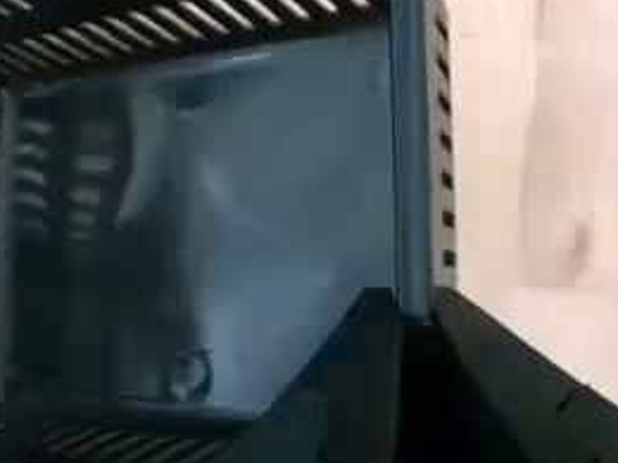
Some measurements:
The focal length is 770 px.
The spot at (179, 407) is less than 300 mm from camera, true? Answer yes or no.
Yes.
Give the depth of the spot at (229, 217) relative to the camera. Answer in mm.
Approximately 182 mm.
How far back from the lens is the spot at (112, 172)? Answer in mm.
Approximately 197 mm.
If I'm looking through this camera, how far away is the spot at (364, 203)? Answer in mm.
Approximately 167 mm.
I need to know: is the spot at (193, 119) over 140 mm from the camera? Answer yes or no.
Yes.
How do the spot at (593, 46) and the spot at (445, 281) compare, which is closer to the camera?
The spot at (445, 281).
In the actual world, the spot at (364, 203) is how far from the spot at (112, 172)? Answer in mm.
Approximately 69 mm.
